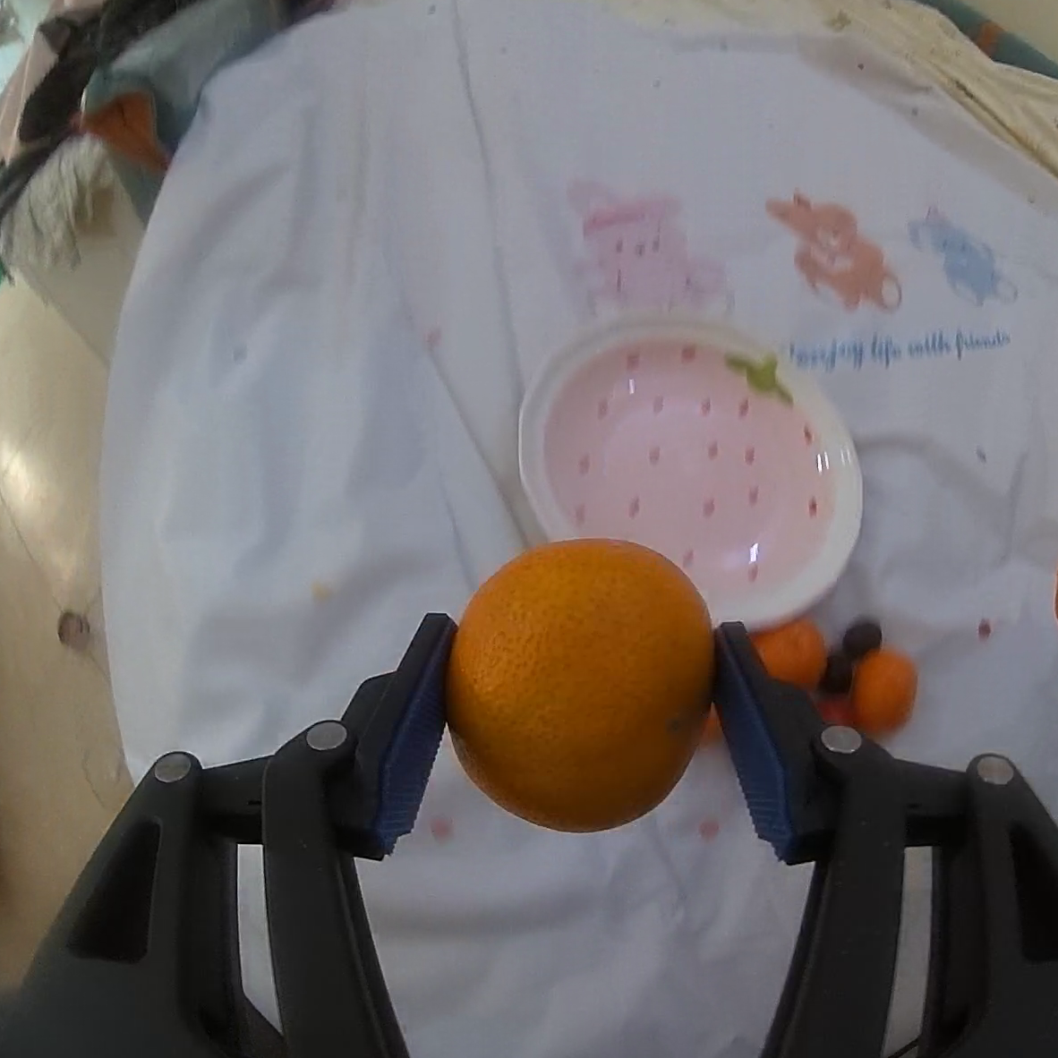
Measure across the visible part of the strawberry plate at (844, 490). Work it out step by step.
Physical size ≈ 20.0 cm
Opposite edges: (536, 381), (857, 540)
Size in pixels = √((857 - 536)² + (540 - 381)²) = 358 px
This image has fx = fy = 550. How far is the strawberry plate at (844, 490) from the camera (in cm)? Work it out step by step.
Depth = focal length × physical size / size in pixels = 550 × 20.0 / 358 = 30.7 cm
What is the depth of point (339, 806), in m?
0.062
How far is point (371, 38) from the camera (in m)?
0.448
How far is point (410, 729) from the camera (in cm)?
8.1
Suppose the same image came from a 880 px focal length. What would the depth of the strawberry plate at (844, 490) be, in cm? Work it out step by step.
Depth = focal length × physical size / size in pixels = 880 × 20.0 / 358 = 49.2 cm
